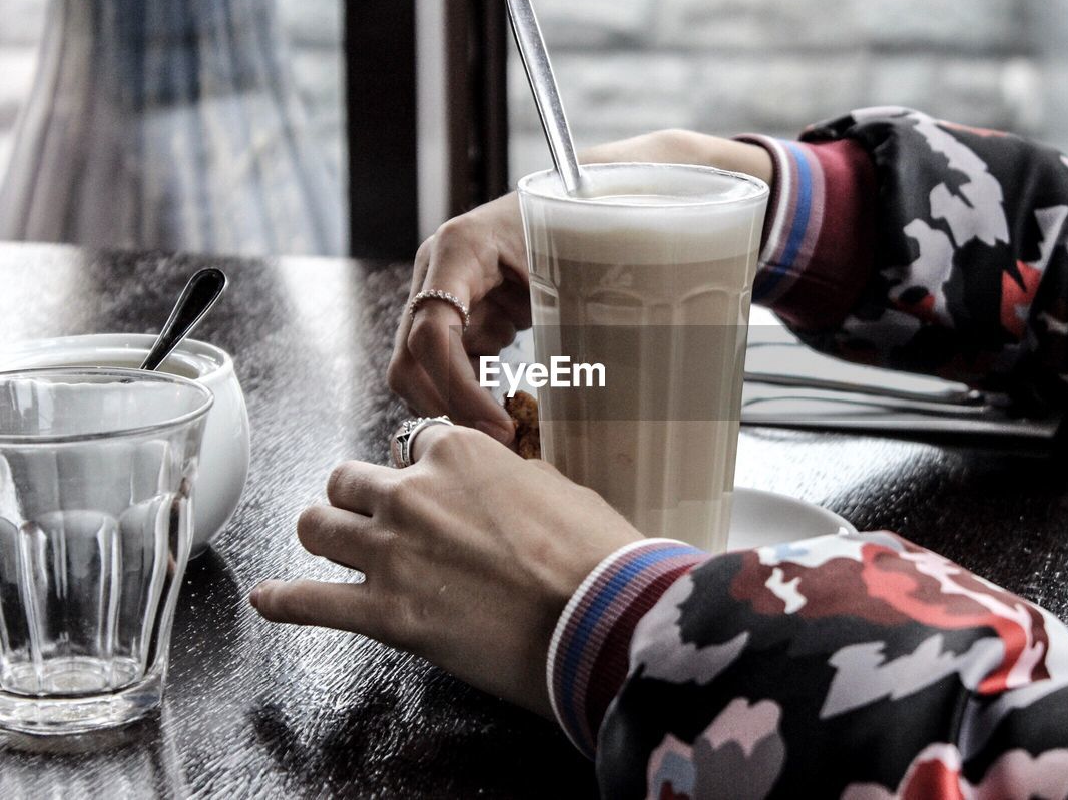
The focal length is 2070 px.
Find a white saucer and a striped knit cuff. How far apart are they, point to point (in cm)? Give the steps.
White saucer: at (778, 520), depth ≈ 77.7 cm
Striped knit cuff: at (607, 631), depth ≈ 63.2 cm
Difference across the image ≈ 6.6 cm
Depth difference = 77.7 − 63.2 = 14.5 cm
Straight-line distance = √(difference across the image² + depth difference²) = √(6.6² + 14.5²) = 15.9 cm
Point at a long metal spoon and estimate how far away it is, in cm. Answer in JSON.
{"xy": [540, 76], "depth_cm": 75.7}
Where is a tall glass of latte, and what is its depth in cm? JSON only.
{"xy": [645, 333], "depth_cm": 74.9}
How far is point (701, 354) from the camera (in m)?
0.766
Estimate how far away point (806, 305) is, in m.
0.944
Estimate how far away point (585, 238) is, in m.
0.737
